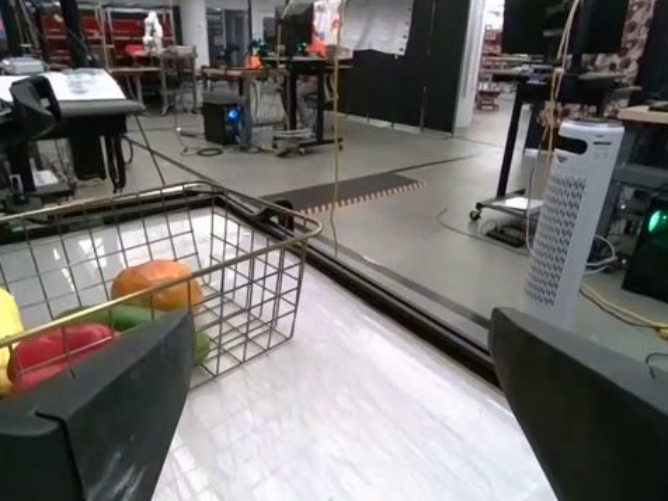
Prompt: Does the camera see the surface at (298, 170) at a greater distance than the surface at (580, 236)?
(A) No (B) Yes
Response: B

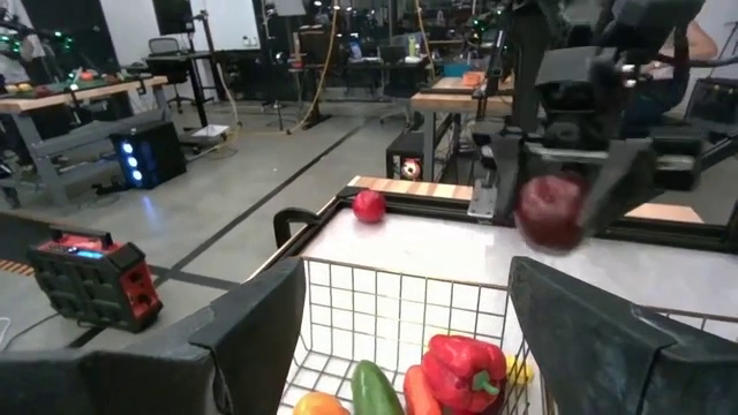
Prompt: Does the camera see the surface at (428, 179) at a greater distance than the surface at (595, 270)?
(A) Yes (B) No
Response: A

